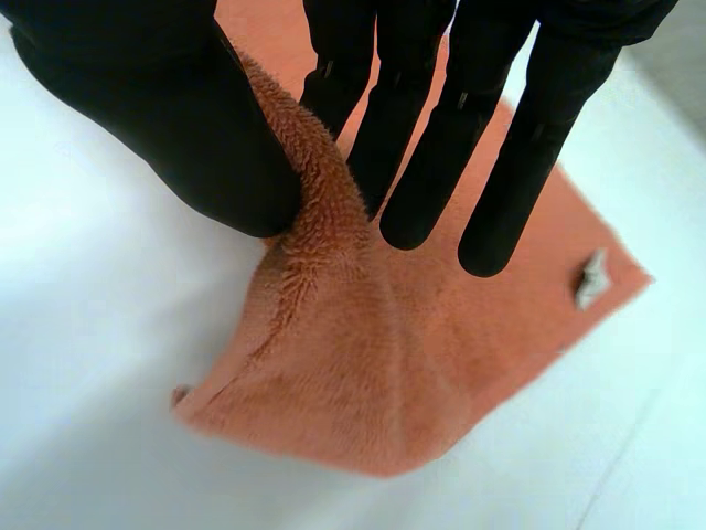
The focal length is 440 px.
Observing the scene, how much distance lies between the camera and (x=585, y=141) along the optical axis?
0.419m

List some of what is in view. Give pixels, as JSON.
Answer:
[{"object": "towel", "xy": [386, 353]}, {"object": "small white label", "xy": [592, 279]}]
